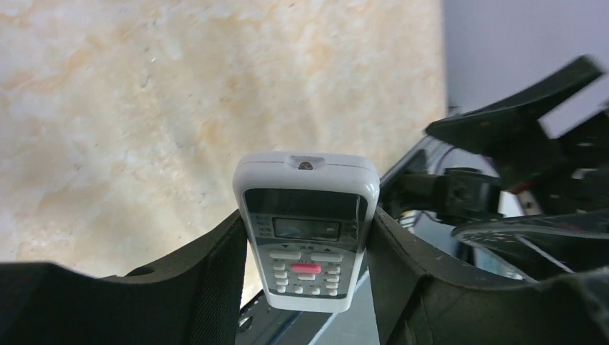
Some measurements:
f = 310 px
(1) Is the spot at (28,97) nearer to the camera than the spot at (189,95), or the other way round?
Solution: The spot at (28,97)
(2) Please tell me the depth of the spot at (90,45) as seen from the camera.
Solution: Roughly 19.4cm
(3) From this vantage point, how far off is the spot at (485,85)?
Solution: Roughly 66.3cm
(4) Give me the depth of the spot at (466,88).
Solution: Roughly 69.4cm
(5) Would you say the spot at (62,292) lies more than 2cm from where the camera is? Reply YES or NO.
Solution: YES
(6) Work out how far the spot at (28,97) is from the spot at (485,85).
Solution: Roughly 74.2cm
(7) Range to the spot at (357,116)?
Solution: Roughly 42.6cm
